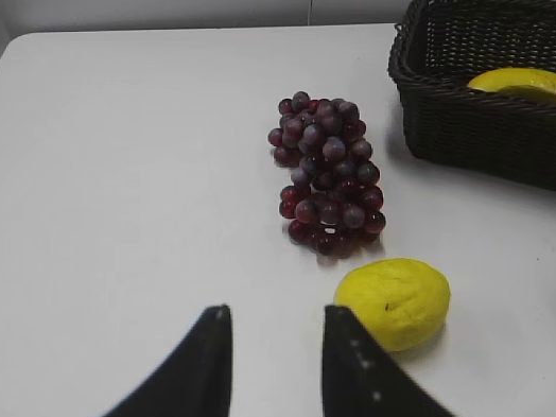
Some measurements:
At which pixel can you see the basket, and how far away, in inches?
(x=488, y=137), 16.7 in
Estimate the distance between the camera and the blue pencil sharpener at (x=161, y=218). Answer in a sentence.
I can't find the blue pencil sharpener in this picture.
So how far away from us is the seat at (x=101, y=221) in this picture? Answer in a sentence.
I can't spot any seat.
